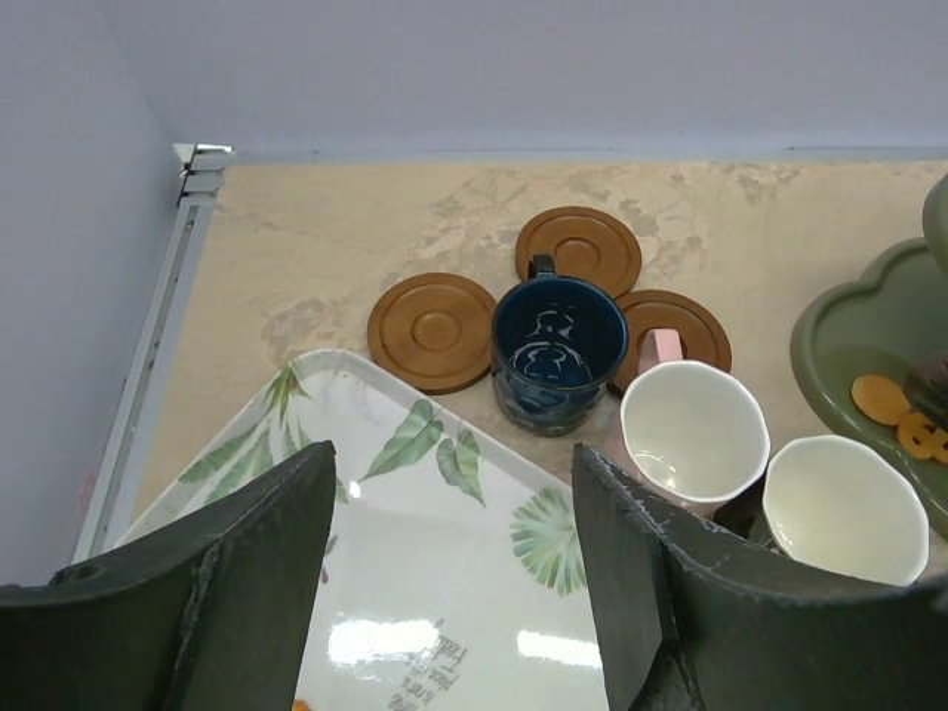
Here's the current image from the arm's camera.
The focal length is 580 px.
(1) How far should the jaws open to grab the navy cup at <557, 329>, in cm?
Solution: Around 8.5 centimetres, I'd say.
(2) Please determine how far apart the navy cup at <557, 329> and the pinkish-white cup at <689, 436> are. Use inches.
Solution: Approximately 4.8 inches.
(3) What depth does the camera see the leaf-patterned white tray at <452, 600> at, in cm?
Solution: 36.7 centimetres from the camera.
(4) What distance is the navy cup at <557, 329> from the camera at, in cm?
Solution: 42.3 centimetres or so.
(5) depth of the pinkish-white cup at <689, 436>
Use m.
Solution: Looks like 0.353 metres.
